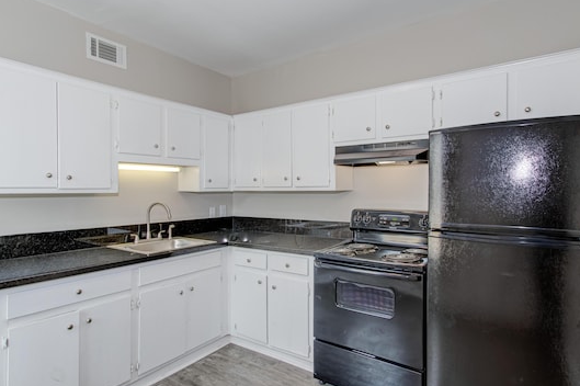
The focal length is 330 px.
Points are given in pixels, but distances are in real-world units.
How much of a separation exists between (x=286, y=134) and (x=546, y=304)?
7.55 feet

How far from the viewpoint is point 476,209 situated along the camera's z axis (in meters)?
1.71

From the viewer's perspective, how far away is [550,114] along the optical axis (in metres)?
1.90

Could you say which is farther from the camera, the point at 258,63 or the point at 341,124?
the point at 258,63

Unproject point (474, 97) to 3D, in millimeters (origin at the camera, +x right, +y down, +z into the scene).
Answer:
(1239, -644, 2159)

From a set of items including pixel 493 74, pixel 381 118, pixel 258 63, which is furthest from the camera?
pixel 258 63

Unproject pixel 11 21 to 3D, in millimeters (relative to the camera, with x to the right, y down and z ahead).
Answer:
(-1876, -1163, 2409)

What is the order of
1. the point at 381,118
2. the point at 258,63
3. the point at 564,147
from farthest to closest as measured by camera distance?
the point at 258,63 → the point at 381,118 → the point at 564,147

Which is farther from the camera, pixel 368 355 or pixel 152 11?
pixel 152 11

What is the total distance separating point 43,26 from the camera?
100 inches

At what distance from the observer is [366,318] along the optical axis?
2176mm

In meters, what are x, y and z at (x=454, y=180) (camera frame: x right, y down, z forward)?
(0.92, -0.07, 1.80)

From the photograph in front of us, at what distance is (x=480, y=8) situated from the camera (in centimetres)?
242

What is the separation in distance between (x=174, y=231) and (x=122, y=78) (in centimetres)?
147

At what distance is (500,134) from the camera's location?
5.38 ft

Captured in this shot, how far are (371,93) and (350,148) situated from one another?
1.51 feet

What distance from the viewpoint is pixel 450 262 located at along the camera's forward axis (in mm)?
1795

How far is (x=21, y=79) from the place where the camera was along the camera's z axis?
2157mm

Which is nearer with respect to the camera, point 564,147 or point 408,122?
point 564,147

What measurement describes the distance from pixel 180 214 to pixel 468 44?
3012mm

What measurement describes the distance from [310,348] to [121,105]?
2.35m

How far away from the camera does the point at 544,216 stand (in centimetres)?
152

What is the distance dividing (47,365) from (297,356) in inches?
63.0
